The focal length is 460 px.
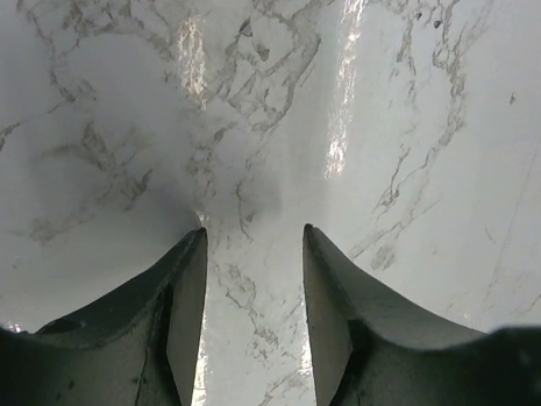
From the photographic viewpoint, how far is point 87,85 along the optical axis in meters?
0.115

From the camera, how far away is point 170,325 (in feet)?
0.298

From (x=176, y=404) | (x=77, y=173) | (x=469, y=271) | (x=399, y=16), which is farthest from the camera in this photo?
(x=469, y=271)

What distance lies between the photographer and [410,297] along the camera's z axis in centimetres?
22.1

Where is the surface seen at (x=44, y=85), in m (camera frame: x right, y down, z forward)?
(-0.056, -0.029, 0.111)

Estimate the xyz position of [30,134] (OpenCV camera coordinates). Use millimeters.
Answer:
(-62, -18, 114)

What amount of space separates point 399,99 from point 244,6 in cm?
6.8

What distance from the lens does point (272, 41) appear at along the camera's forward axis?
0.431 ft

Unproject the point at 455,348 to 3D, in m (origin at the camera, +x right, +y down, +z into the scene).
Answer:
(0.017, 0.013, 0.042)

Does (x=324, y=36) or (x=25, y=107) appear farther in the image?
(x=324, y=36)

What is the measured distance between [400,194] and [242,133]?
0.254 feet

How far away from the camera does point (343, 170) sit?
16.6 centimetres

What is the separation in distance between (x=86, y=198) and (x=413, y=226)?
134 mm

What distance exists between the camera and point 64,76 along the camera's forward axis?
0.112m

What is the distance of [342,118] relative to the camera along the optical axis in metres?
0.155

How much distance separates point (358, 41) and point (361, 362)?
4.21 inches

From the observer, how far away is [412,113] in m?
0.168

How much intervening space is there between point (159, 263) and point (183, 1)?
0.221ft

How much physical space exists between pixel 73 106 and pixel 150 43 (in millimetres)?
26

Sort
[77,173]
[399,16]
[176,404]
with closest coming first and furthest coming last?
[176,404] → [77,173] → [399,16]

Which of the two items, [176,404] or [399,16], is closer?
[176,404]

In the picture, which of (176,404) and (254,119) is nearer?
(176,404)

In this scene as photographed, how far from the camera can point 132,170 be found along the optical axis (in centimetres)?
13.1
